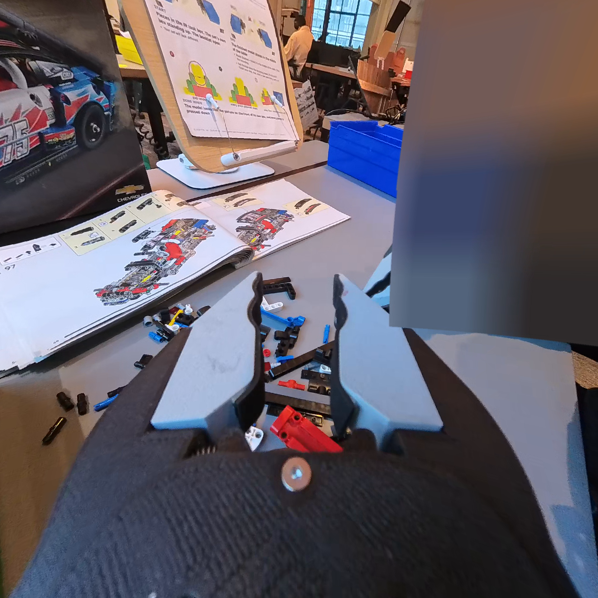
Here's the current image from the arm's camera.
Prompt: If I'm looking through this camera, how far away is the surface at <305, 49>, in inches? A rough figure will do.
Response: Somewhere near 162 in.

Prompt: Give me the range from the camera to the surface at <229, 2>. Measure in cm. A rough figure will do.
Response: It's 42 cm away.

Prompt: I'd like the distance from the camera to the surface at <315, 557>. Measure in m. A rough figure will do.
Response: Looks like 0.04 m.

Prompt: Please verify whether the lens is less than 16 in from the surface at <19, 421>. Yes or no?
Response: yes

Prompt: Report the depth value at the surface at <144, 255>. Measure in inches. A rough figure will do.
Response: Close to 12 in.

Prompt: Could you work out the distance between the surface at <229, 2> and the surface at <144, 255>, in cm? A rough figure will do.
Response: roughly 47 cm

